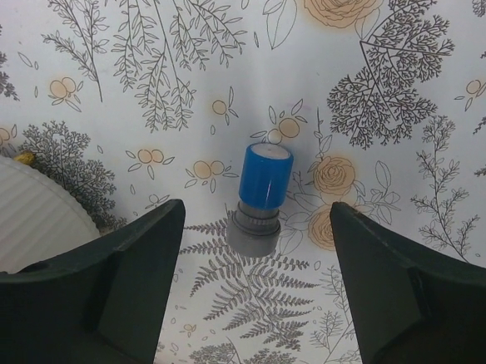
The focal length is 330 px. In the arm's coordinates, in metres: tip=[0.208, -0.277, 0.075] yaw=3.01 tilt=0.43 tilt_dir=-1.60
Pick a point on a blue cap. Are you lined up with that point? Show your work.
Blue cap: pixel (267, 168)
Going straight down, the gripper lands at: (260, 176)
Gap right in the picture ≈ 0.003 m
Gap up in the picture ≈ 0.004 m
Picture right, in the arm's axes = (cos(yaw), sin(yaw)) = (cos(3.01), sin(3.01)) = (-0.991, 0.131)
Picture up, in the arm's axes = (-sin(yaw), cos(yaw)) = (-0.131, -0.991)
Move = gap right × picture right + gap up × picture up = 0.003 × (-0.991, 0.131) + 0.004 × (-0.131, -0.991) = (-0.003, -0.004) m
Target = tip + move = (0.208, -0.277) + (-0.003, -0.004) = (0.205, -0.281) m
Length of the move = √((-0.003)² + (-0.004)²) = 0.005 m
Lined up (within 0.02 m)? 0.005 < 0.02, so yes
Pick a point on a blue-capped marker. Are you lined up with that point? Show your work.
Blue-capped marker: pixel (254, 227)
Going straight down, the gripper lands at: (260, 176)
Gap right in the picture ≈ -0.004 m
Gap up in the picture ≈ -0.032 m
Picture right, in the arm's axes = (cos(yaw), sin(yaw)) = (cos(3.01), sin(3.01)) = (-0.991, 0.131)
Picture up, in the arm's axes = (-sin(yaw), cos(yaw)) = (-0.131, -0.991)
Move = gap right × picture right + gap up × picture up = -0.004 × (-0.991, 0.131) + (-0.032) × (-0.131, -0.991) = (0.008, 0.031) m
Target = tip + move = (0.208, -0.277) + (0.008, 0.031) = (0.216, -0.246) m
Length of the move = √(0.008² + 0.031²) = 0.032 m
Lined up (within 0.02 m)? 0.032 ≥ 0.02, so no
